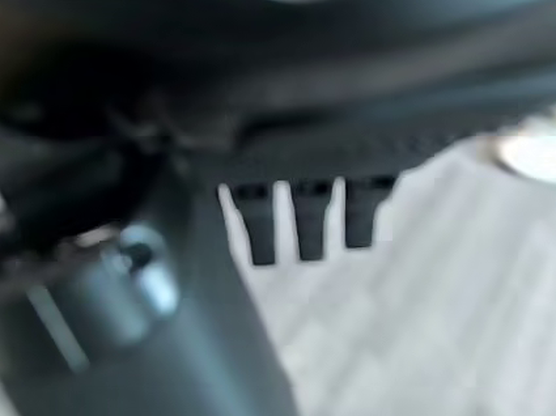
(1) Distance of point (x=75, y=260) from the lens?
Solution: 6.8 cm
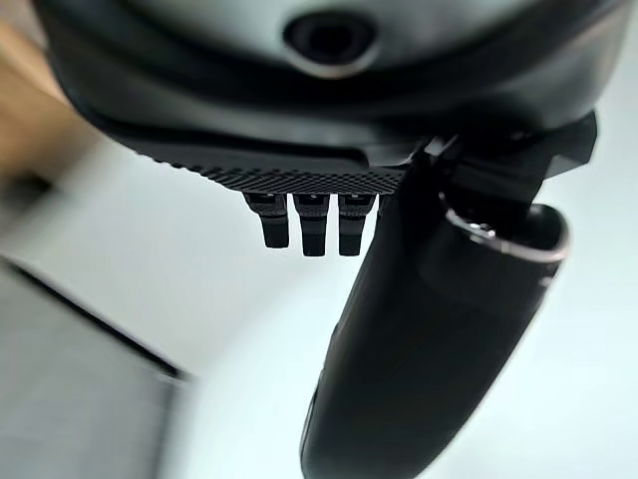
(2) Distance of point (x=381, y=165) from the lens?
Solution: 6.5 cm
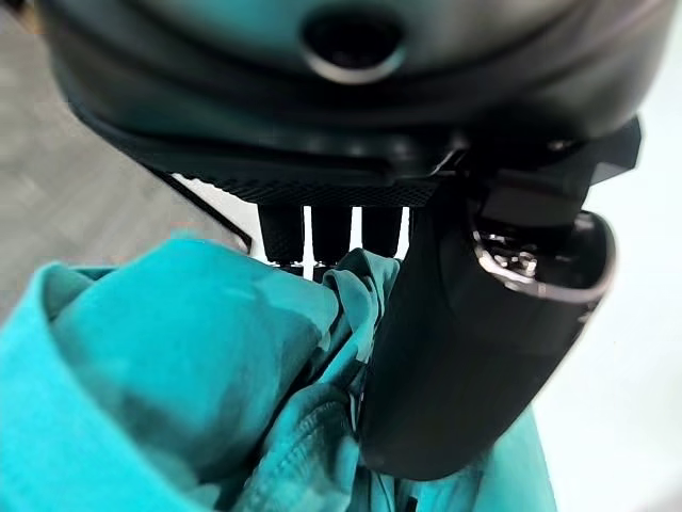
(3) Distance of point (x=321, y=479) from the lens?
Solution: 7.5 cm
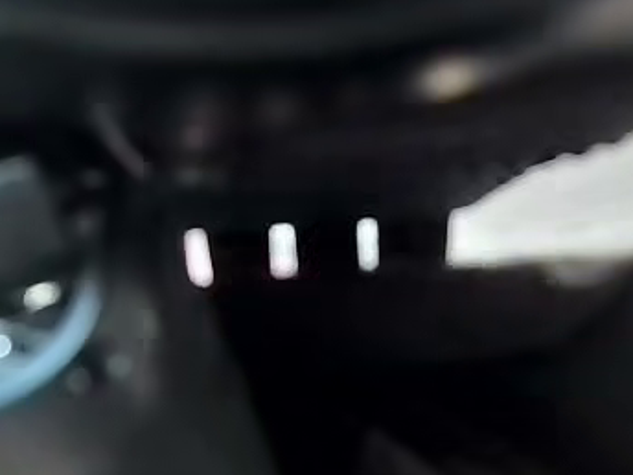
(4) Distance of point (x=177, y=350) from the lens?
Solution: 6.6 cm
